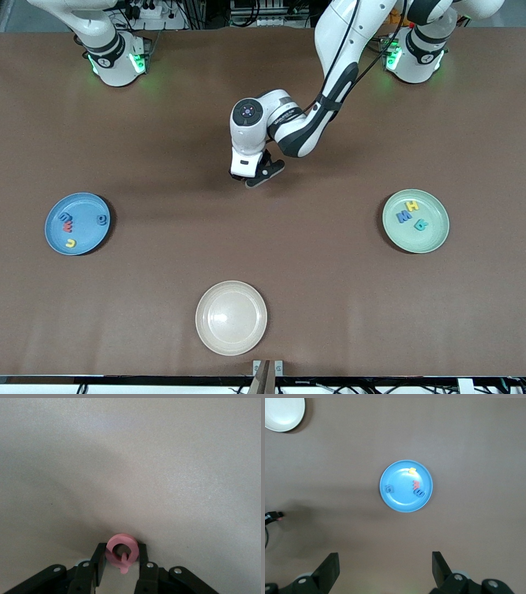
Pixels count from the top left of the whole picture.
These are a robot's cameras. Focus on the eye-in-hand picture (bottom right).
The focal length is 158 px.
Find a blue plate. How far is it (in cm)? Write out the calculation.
Pixel: (399, 502)
Edges: (379, 486), (432, 486)
Size in pixels = 432 - 379 = 53 px
Actual size ≈ 20.1 cm
Depth = focal length · actual size / size in pixels = 158 · 20.1 / 53 = 59.9 cm
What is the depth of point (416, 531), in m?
0.64
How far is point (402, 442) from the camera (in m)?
0.59
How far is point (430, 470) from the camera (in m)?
0.60
